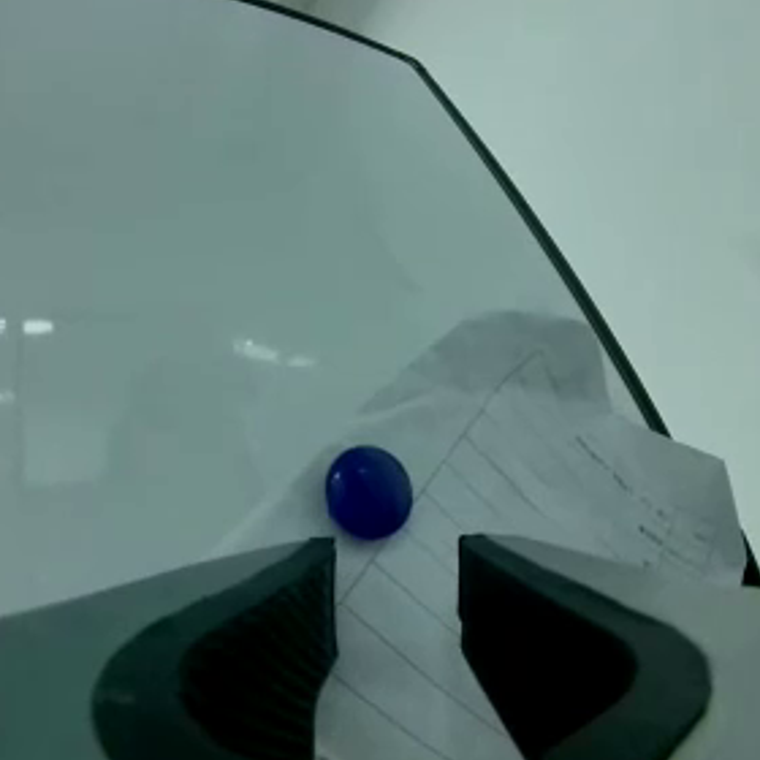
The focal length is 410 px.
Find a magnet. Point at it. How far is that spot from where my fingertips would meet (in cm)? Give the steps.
Where the fingertips would meet: pixel (427, 530), depth: about 11.0 cm
Magnet: pixel (370, 492), depth: about 11.9 cm
Forward = object depth - fingertip depth = 11.9 - 11.0 = 0.9 cm
Right of the fingertips: about -1.7 cm
Down from the fingertips: about -0.8 cm
Total distance = sqrt(forward^2 + right^2 + down^2) = sqrt(0.9^2 + (-1.7)^2 + (-0.8)^2) = 2.1 cm
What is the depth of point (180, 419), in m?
0.11
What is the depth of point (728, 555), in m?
0.17
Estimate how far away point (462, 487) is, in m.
0.15
